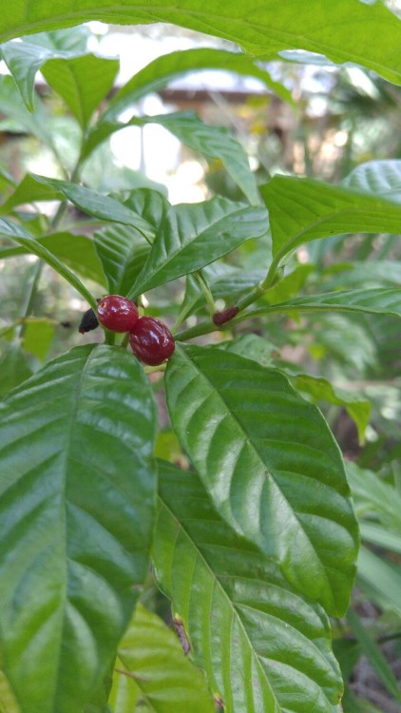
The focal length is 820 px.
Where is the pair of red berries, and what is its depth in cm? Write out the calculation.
Position in the image: (138, 329)
Endpoints: (101, 299), (170, 356)
Apparent span = √((170 - 101)² + (356 - 299)²) = 89 px
Physical span ≈ 1.4 cm
Distance from the camera = focal length × physical span / apparent span = 820 × 1.4 / 89 = 12.9 cm
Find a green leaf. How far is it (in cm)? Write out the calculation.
Position in the image: (267, 467)
Endpoints: (191, 347), (347, 604)
Apparent span = √((347 - 191)² + (604 - 347)²) = 301 px
Physical span ≈ 4.3 cm
Distance from the camera = focal length × physical span / apparent span = 820 × 4.3 / 301 = 11.7 cm
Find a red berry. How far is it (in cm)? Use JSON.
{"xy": [151, 340], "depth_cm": 12.9}
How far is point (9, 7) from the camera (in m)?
0.116
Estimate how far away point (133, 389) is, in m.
0.110
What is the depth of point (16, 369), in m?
0.177
